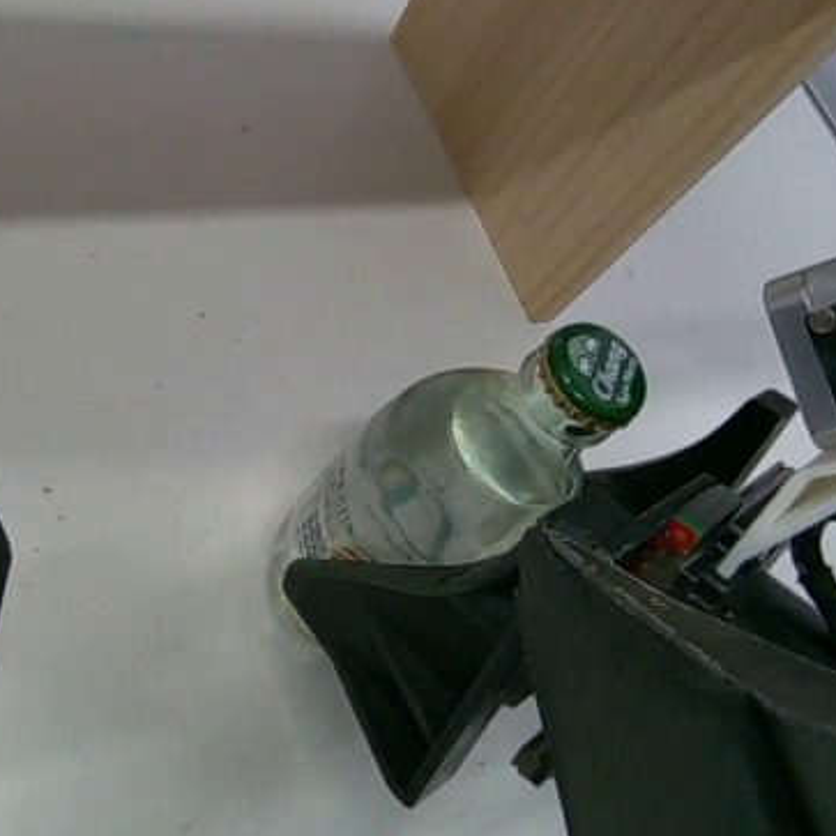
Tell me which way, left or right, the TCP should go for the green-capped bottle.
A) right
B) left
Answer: A) right
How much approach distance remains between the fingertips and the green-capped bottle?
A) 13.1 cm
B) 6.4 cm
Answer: B) 6.4 cm
